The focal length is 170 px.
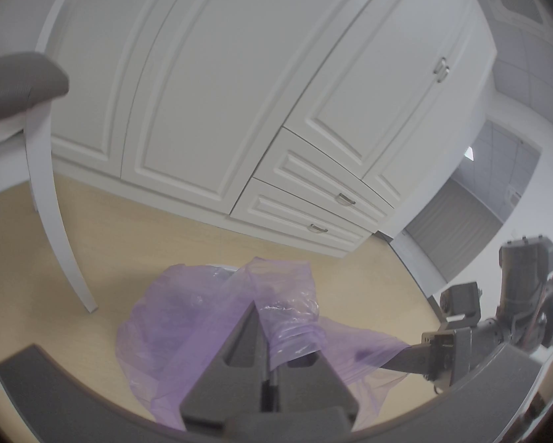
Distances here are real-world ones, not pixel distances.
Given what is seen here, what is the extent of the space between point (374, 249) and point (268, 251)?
4.748 feet

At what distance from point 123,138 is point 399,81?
888mm

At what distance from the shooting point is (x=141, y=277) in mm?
359

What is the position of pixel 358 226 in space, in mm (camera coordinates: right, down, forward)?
(434, 29, 855)

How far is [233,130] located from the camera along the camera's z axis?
0.42 metres

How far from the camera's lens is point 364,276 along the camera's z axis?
109.2cm

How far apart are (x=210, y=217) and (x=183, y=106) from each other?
392 millimetres

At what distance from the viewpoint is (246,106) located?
0.39m

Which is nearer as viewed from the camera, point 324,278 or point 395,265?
point 324,278

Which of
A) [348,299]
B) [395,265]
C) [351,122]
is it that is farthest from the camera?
[395,265]

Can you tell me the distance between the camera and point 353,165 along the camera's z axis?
1.942ft

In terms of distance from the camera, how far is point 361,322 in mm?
718

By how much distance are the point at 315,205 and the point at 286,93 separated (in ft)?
1.39

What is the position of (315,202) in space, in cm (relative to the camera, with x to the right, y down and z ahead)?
(15.6, -7.5, 66.9)

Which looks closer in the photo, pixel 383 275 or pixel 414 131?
pixel 414 131

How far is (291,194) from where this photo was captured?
620 millimetres

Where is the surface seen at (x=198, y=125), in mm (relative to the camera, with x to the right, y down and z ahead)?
(-208, -256, 391)

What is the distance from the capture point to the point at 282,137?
0.47 m

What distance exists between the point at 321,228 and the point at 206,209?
20.20 inches

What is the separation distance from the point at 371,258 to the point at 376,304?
0.59 m

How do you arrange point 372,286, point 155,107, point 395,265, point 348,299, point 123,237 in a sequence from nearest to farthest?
point 155,107 → point 123,237 → point 348,299 → point 372,286 → point 395,265

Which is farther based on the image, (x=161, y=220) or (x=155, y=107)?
(x=161, y=220)

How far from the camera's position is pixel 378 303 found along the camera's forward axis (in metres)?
0.93
